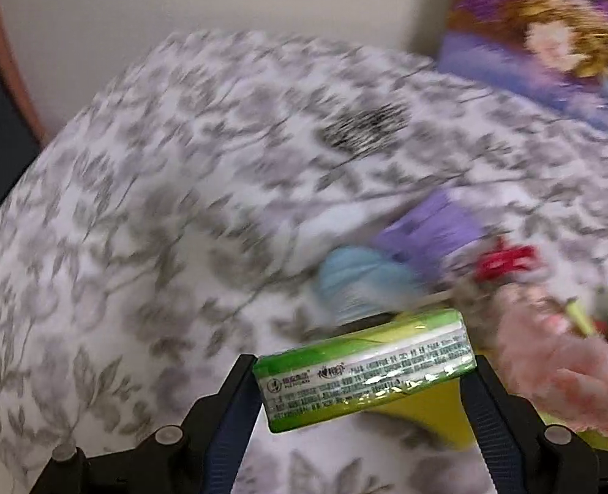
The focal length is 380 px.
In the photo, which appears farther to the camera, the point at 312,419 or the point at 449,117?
the point at 449,117

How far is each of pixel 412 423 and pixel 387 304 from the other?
0.092 m

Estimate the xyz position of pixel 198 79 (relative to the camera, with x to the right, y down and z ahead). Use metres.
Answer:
(-0.163, -0.247, 0.505)

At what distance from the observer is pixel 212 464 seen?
70 millimetres

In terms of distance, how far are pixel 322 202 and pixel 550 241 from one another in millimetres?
230

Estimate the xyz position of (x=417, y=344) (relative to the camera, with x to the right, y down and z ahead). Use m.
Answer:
(0.032, 0.028, 0.102)

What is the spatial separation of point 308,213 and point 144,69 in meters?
0.440

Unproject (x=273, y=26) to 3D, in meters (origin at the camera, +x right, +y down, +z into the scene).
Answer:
(-0.065, -0.382, 0.575)

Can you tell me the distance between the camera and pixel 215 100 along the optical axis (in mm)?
468

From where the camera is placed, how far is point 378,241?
0.294m

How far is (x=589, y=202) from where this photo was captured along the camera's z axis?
0.328 metres

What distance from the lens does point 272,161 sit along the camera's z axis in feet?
1.296

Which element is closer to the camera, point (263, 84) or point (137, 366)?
point (137, 366)

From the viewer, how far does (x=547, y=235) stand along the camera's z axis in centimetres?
31.8

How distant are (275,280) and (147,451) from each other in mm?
251

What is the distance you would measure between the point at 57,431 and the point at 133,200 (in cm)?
25.0

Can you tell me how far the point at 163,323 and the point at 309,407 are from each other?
0.802 ft

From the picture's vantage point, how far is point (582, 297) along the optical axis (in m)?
0.279

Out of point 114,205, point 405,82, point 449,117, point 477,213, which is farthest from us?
point 405,82

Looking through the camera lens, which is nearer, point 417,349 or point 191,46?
point 417,349

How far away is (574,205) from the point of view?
1.095 ft

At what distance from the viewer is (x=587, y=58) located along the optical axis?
13.74 inches

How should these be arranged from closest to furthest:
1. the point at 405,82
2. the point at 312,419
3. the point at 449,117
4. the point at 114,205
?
the point at 312,419
the point at 114,205
the point at 449,117
the point at 405,82
